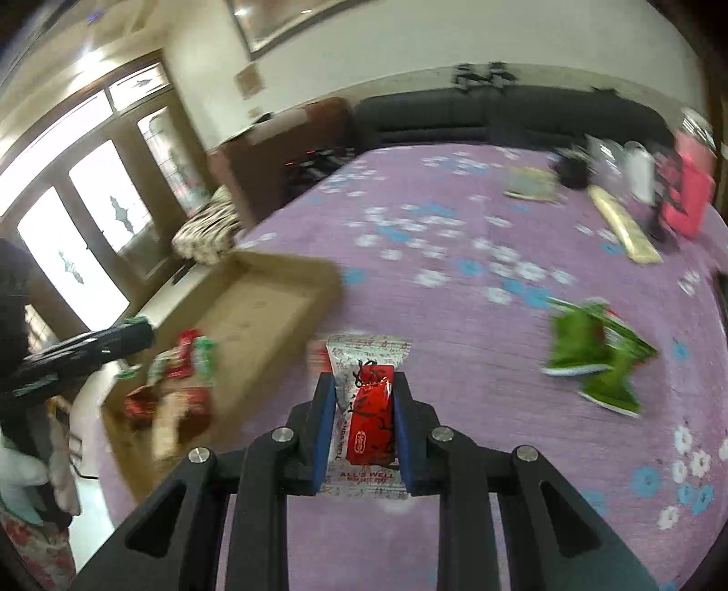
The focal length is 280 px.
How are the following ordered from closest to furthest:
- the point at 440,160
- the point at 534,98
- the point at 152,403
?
1. the point at 152,403
2. the point at 440,160
3. the point at 534,98

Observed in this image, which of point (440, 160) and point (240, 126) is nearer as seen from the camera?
point (440, 160)

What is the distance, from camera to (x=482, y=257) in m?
0.264

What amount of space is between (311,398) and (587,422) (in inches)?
8.25

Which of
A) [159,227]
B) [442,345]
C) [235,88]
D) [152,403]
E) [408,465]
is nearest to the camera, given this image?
[408,465]

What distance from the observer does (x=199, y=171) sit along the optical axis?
8.380 feet

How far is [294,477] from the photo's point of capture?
0.062m

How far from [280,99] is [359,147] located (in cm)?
99.5

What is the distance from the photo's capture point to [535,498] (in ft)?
0.150

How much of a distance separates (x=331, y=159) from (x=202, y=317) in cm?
130.7

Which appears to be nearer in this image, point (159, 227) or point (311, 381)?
point (311, 381)

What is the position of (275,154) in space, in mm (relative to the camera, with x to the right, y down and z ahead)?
(-448, -778, 1222)

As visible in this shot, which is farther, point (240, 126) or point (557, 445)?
point (240, 126)

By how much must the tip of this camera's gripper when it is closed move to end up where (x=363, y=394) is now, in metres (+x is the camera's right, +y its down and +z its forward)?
(-0.001, -0.003, -0.024)

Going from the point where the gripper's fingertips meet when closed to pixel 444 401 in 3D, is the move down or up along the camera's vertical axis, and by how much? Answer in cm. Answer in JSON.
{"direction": "down", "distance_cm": 2.9}

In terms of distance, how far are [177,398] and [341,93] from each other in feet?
6.509

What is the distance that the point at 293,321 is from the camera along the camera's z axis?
22.7 cm

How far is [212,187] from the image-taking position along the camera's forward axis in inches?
108.87

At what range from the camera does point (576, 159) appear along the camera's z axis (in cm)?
28.3

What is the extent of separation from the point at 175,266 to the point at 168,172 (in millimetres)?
1071

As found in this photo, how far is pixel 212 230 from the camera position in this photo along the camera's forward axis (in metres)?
1.773

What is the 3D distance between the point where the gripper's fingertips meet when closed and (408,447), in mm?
57

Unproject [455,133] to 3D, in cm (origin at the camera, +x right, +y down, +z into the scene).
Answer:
(45.5, -85.7, 113.3)

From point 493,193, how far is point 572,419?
326mm

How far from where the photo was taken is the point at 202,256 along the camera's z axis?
6.444ft

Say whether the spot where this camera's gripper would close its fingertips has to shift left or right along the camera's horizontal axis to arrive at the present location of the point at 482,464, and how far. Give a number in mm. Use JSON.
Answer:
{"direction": "right", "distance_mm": 31}

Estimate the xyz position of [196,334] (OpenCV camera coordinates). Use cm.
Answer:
(-20.2, 3.3, 29.6)
